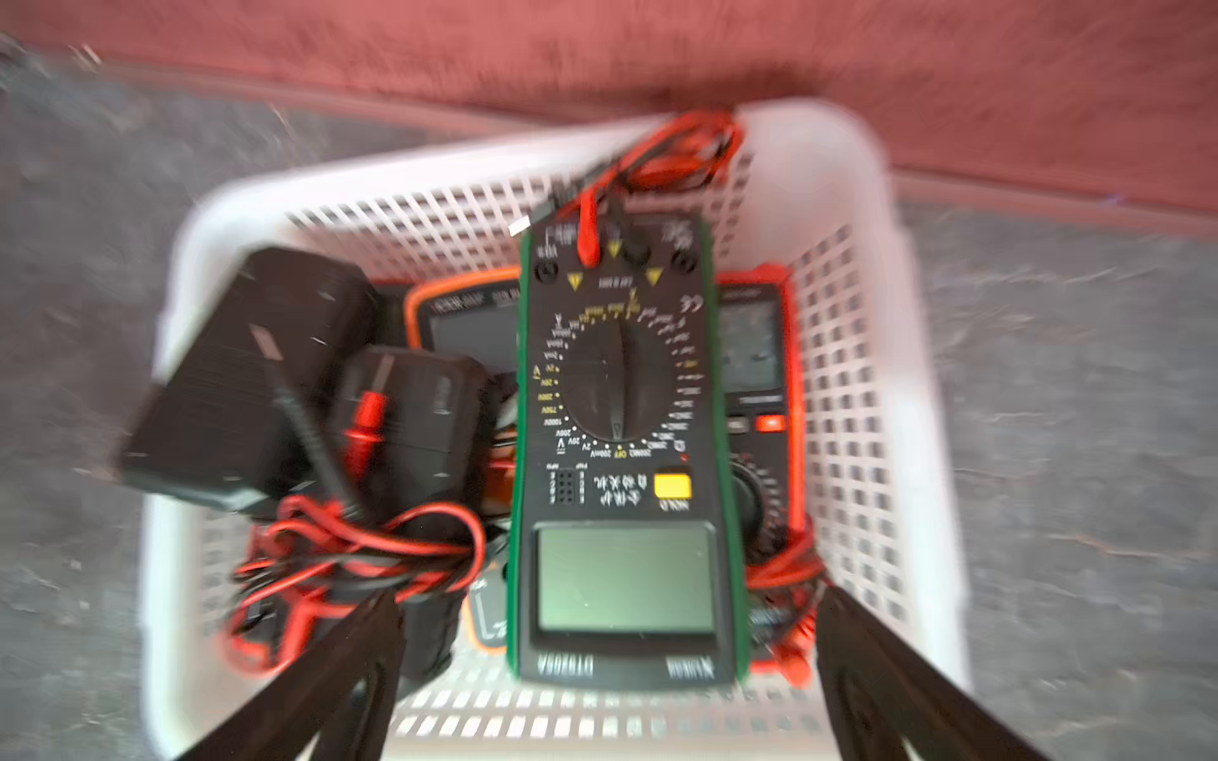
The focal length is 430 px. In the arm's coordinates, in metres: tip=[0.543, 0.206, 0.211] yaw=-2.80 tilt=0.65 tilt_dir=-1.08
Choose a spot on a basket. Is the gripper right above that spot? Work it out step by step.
Basket: pixel (857, 157)
Going straight down, the gripper lands at: (622, 557)
Error right in the image ≈ 0.102 m
Error up in the image ≈ 0.154 m
Image right, in the arm's axes = (cos(yaw), sin(yaw)) = (cos(-2.80), sin(-2.80)) = (-0.942, -0.335)
Image up, in the arm's axes = (-sin(yaw), cos(yaw)) = (0.335, -0.942)
Move = error right × image right + error up × image up = 0.102 × (-0.942, -0.335) + 0.154 × (0.335, -0.942) = (-0.044, -0.179) m
New position = tip + move = (0.543, 0.206) + (-0.044, -0.179) = (0.499, 0.027) m
Length of the move = √((-0.044)² + (-0.179)²) = 0.184 m
Lined up (within 0.02 m)? 0.184 ≥ 0.02, so no
